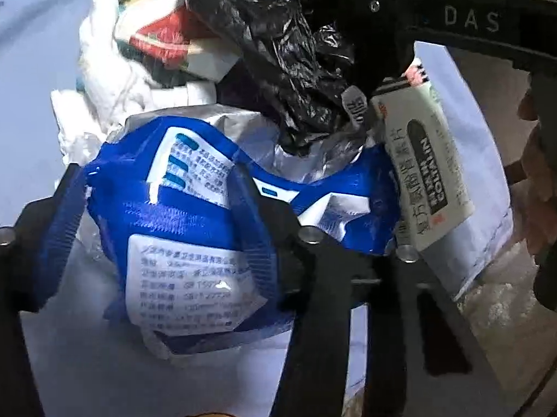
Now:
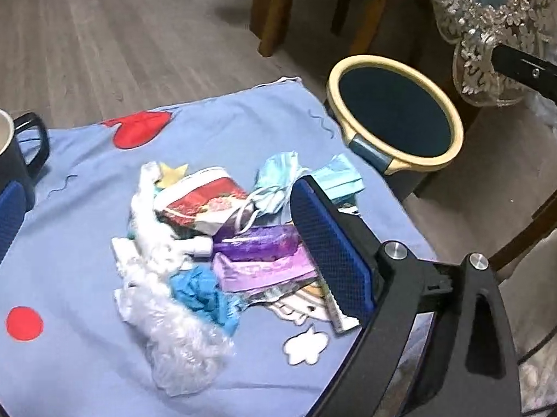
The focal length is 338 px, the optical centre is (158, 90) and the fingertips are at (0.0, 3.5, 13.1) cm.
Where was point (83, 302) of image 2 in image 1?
[7, 207]
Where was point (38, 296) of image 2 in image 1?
out of view
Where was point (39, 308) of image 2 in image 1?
out of view
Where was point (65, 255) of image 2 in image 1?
out of view
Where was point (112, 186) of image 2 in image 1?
[55, 10]
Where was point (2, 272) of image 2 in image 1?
out of view
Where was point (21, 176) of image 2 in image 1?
out of view
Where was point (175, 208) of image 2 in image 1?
[152, 33]
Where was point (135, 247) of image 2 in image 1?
[87, 105]
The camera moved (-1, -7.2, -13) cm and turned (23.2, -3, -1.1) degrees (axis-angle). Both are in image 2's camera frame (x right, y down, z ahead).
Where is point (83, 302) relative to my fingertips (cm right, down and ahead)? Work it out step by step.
Same point in image 1: (7, 207)
Lens distortion: large, but it mostly cancels out here
Corrected for the turn = (7, 207) rotated by (-23.2, 3, 1.1) degrees = (-14, 387)
Shift in x = -14 - 83 = -97 px
Pixels from centre = -14 - 158 = -172 px
Depth = (focal length * move right - pixels from centre * move ahead) / shift = (338 * (-1) - (-172) * (-13)) / (-97) = (-338 - 2236) / (-97) = -2574 / (-97) = 26.5 cm
Right of the camera ~ -7.0 cm
Down from the camera ~ 19.8 cm
From the fingertips = (right, down, depth) - fingertips = (-7.0, 19.8, 26.5) - (0.0, 3.5, 13.1) = (-7.0, 16.3, 13.4) cm
Would closing now pinch that exact spot? no
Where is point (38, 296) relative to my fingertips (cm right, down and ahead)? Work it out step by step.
Same point in image 1: out of view, so can't triangulate
Estimated depth ~ 26.8 cm
Right of the camera ~ -11.6 cm
Down from the camera ~ 19.9 cm
From the fingertips = (right, down, depth) - fingertips = (-11.6, 19.9, 26.8) - (0.0, 3.5, 13.1) = (-11.6, 16.4, 13.7) cm
Would closing now pinch that exact spot? no
